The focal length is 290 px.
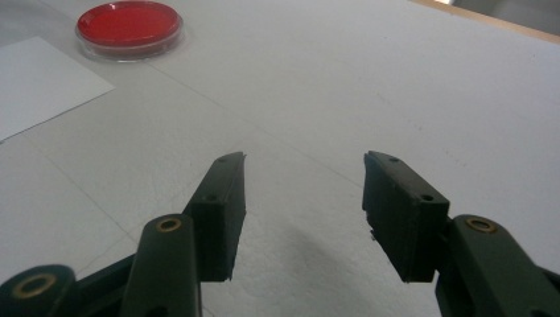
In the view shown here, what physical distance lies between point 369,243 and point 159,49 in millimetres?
204

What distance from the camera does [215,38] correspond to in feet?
0.810

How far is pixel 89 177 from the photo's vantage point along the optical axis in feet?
0.473

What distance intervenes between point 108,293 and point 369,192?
0.249 feet

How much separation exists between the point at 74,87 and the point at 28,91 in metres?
0.026

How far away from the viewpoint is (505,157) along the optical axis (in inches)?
7.02

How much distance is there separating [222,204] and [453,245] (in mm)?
54

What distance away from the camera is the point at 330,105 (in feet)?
0.652

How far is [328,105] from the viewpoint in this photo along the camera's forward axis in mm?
198

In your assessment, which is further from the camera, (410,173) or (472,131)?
(472,131)

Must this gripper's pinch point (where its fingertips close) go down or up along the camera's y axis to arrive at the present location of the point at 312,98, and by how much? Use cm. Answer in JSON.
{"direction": "up", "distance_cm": 4.8}

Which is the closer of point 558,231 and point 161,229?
point 161,229

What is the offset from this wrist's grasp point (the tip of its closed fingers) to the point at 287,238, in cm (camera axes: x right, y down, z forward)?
(-0.5, 3.0, 1.9)

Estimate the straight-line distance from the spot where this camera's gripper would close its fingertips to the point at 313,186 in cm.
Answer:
4.1

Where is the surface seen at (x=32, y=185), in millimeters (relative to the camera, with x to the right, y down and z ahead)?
(-120, 13, 138)

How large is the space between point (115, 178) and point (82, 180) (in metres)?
0.016

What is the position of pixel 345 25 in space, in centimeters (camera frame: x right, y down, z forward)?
(6.5, -13.1, 28.4)

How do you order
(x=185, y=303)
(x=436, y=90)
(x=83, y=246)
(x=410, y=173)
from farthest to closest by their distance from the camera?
(x=436, y=90) → (x=83, y=246) → (x=410, y=173) → (x=185, y=303)

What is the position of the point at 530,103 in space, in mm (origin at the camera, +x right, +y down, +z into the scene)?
(194, -42, 220)

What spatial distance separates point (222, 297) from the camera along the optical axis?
11.2 centimetres

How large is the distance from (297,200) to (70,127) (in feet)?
0.452

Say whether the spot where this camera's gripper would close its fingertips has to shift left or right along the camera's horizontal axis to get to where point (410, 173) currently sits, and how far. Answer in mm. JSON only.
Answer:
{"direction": "right", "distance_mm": 29}

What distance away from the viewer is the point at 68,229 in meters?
0.125

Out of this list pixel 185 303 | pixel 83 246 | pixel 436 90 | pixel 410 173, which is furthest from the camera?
pixel 436 90

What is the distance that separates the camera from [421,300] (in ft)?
0.386

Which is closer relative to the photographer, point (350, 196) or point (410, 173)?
point (410, 173)

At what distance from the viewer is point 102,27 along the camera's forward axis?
22.1 centimetres
